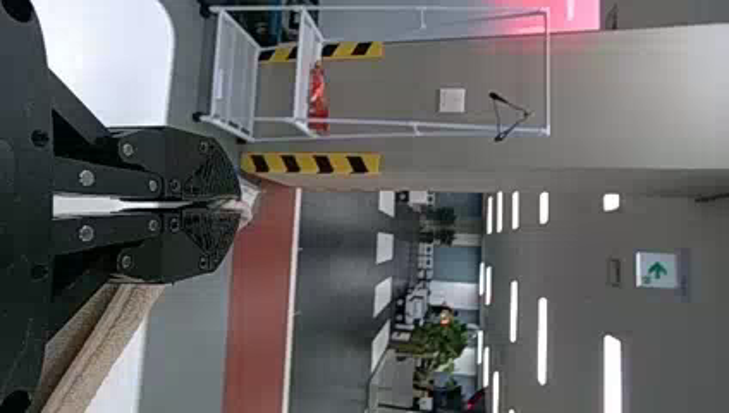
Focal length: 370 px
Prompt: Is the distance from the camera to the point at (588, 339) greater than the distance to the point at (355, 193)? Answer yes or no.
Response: No

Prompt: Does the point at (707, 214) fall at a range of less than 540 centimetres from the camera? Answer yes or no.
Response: Yes

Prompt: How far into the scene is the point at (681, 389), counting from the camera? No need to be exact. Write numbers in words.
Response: Two hundred forty-two centimetres

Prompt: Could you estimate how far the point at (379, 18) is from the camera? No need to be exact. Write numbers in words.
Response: One hundred ninety-nine centimetres

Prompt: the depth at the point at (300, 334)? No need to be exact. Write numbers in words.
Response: Three hundred twenty-three centimetres

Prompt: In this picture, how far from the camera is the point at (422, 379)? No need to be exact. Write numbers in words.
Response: Eight hundred eighty-one centimetres

